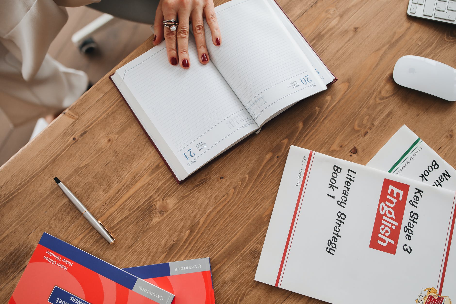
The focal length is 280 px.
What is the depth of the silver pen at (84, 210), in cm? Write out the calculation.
Opposite edges: (54, 178), (113, 242)
True span across the line of sight ≈ 17.5 cm
Span in pixels = √((113 − 54)² + (242 − 178)²) = 87 px
Distance from the camera = focal length × true span / span in pixels = 280 × 17.5 / 87 = 56.3 cm
